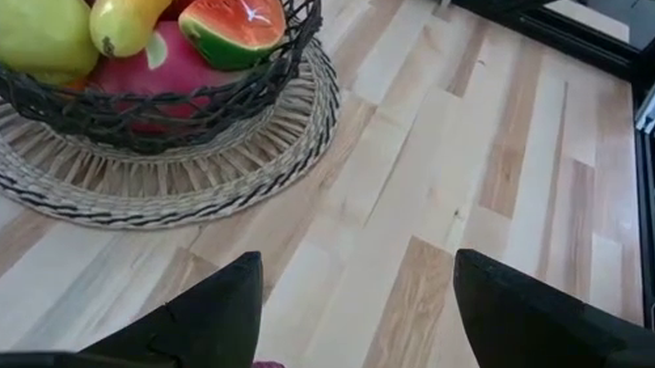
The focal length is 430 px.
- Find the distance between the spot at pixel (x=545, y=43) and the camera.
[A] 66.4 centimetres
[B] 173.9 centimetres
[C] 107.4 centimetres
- A
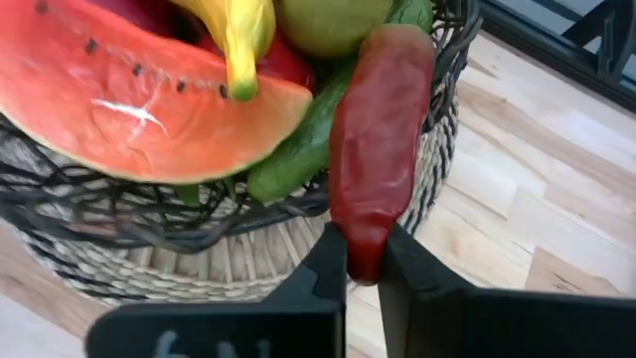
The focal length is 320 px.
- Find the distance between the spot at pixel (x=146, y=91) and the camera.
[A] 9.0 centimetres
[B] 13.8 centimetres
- B
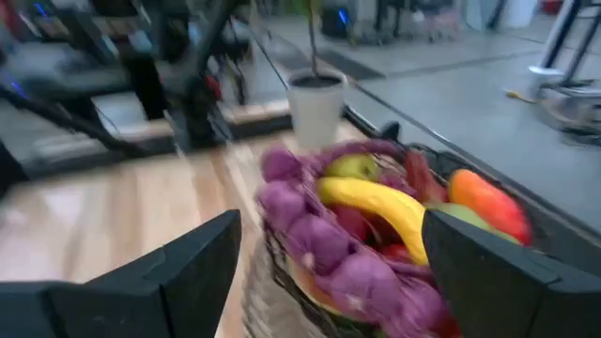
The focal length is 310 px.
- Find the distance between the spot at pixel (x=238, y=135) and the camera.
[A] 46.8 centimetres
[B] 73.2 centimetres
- B
